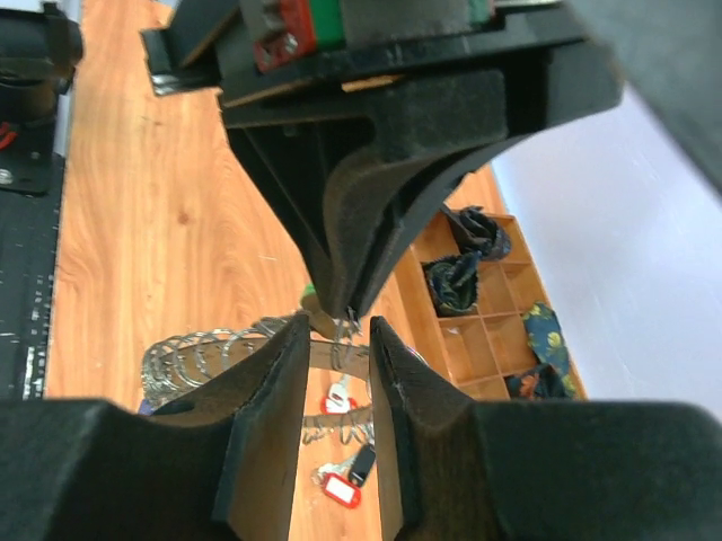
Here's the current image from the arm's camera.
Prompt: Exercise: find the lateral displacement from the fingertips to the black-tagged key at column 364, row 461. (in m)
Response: 0.014 meters to the right.

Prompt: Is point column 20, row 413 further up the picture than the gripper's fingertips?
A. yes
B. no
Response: B

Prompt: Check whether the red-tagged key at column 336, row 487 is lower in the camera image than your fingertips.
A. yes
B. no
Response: A

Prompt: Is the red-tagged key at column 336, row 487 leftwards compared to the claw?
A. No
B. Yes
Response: B

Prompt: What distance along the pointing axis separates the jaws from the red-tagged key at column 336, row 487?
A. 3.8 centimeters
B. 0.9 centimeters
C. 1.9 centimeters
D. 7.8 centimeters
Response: A

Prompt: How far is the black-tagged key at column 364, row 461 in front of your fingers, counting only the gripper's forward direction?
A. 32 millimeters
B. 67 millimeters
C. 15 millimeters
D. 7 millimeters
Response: B

